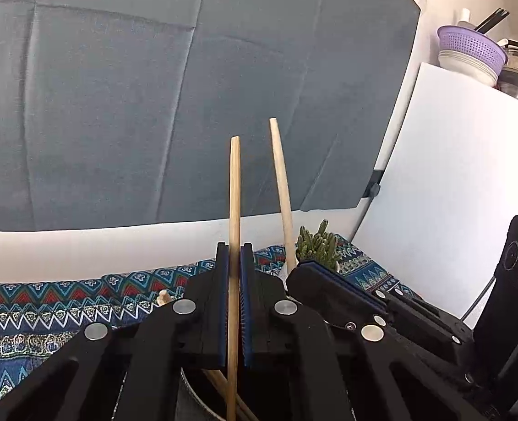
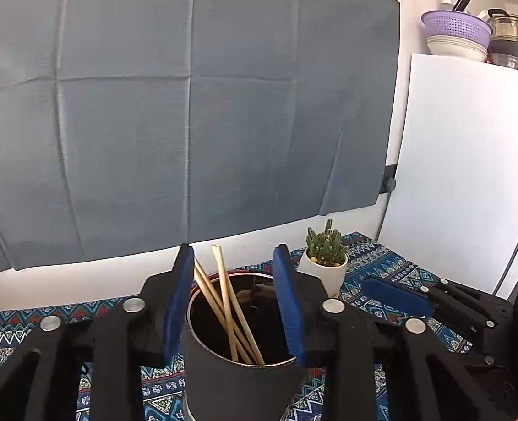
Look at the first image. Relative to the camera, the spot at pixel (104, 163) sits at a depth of 330 millimeters.
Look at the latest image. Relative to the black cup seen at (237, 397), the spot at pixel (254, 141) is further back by 335 millimeters.
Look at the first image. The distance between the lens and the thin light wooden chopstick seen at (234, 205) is 148 millimeters.
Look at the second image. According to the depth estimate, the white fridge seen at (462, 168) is 626 millimeters from the camera.
